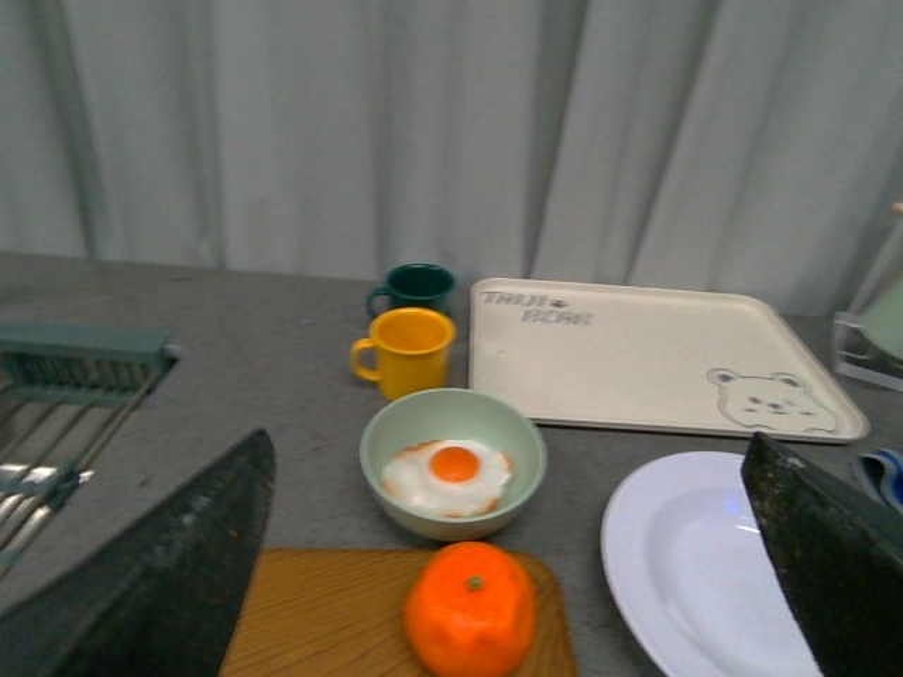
How far does the plate at column 694, row 586 sit from the gripper fingertips?
A. 58 centimetres
B. 35 centimetres
B. 35 centimetres
Which side would I find the green bowl at column 446, row 412 on relative to my fingers, left or right?
A. left
B. right
A. left
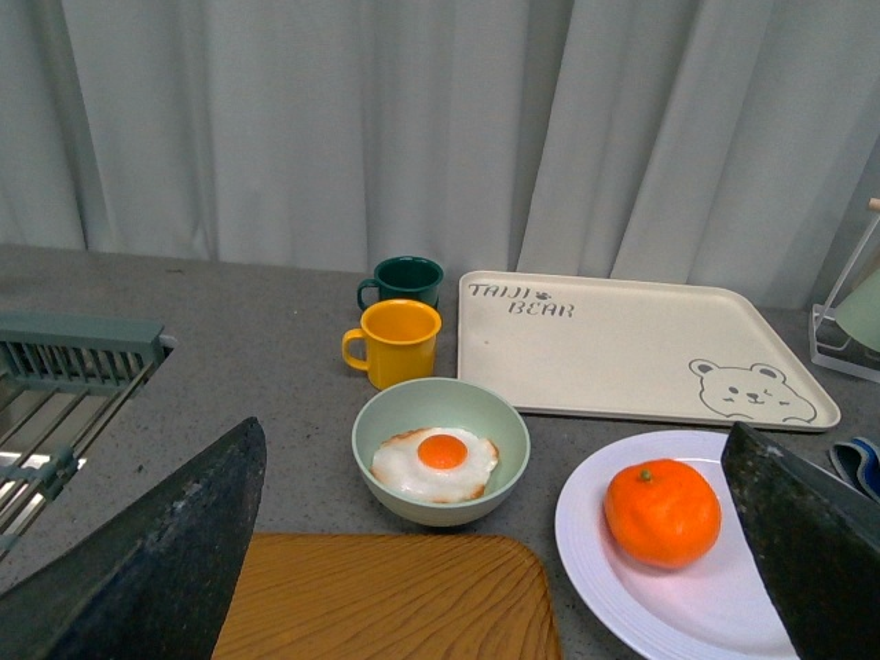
How far does the plate at column 707, row 611 sit from the gripper fingertips?
A. 7 centimetres
B. 35 centimetres
C. 12 centimetres
D. 21 centimetres
B. 35 centimetres
Which side would I find the orange at column 662, row 505 on relative to my fingers, left or right?
A. left
B. right
B. right
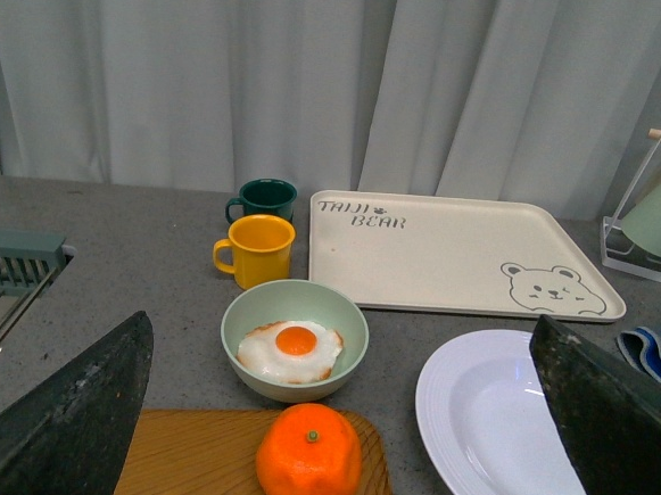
How far does the orange at column 308, row 454 sit from the gripper fingertips?
A. 48 centimetres
B. 23 centimetres
C. 11 centimetres
D. 102 centimetres
B. 23 centimetres
Which side would I find the plate at column 487, row 429 on relative to my fingers, left or right?
A. left
B. right
B. right
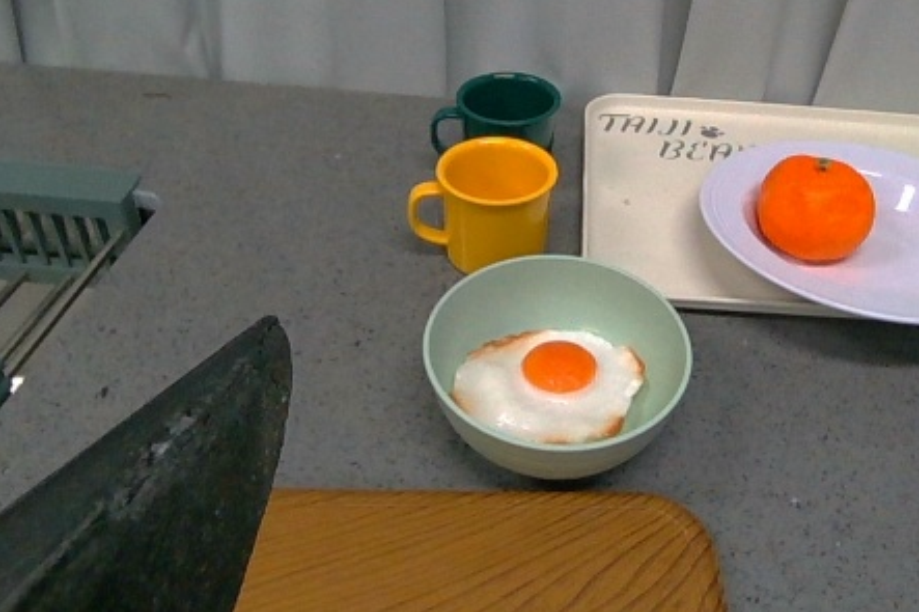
How far does the green bowl at column 546, row 289 sit from the gripper fingertips?
A. 153 centimetres
B. 75 centimetres
C. 37 centimetres
C. 37 centimetres
Which side would I find the wooden board at column 372, row 583 on relative to my fingers, left or right?
A. right
B. left
B. left
